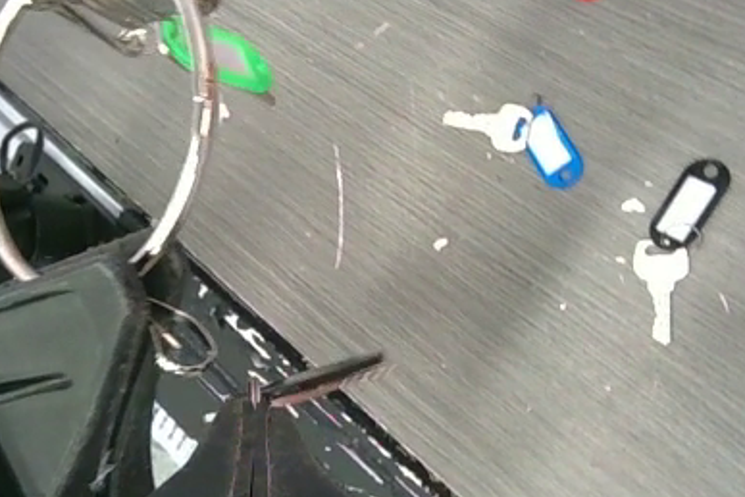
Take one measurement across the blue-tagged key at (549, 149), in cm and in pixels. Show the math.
Real span ≈ 4.2 cm
Edges: (531, 120), (573, 185)
Span in the image = √((573 − 531)² + (185 − 120)²) = 77 px
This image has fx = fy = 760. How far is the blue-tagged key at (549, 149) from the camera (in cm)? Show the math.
Depth = focal length × real span ÷ span in the image = 760 × 4.2 ÷ 77 = 41.5 cm
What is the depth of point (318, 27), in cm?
48.8
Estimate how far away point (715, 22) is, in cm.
36.3
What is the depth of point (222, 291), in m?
0.546
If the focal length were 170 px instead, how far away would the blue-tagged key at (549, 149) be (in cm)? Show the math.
Depth = focal length × real span ÷ span in the image = 170 × 4.2 ÷ 77 = 9.3 cm
